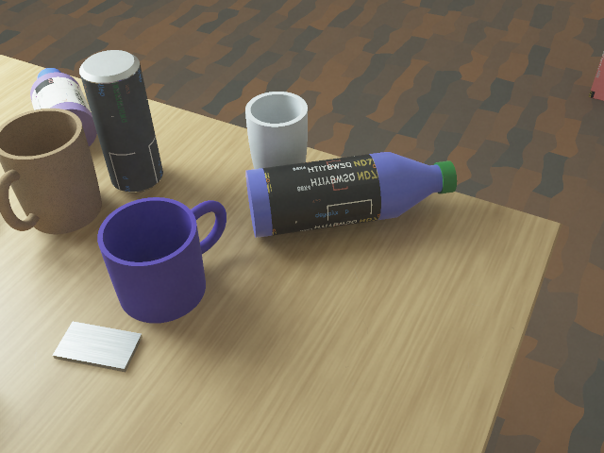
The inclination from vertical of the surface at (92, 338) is 90 degrees.
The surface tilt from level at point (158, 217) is 89 degrees.
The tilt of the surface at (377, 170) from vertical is 70 degrees.
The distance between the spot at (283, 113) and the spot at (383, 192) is 0.135 m.
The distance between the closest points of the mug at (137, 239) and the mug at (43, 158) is 0.075 m.
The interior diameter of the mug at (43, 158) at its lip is 0.068 m.
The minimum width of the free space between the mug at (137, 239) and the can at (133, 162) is 0.091 m.
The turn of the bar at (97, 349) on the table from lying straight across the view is 13 degrees.
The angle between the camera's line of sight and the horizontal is 44 degrees.
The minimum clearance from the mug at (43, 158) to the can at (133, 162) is 0.013 m.
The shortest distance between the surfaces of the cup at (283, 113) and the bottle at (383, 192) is 0.006 m.
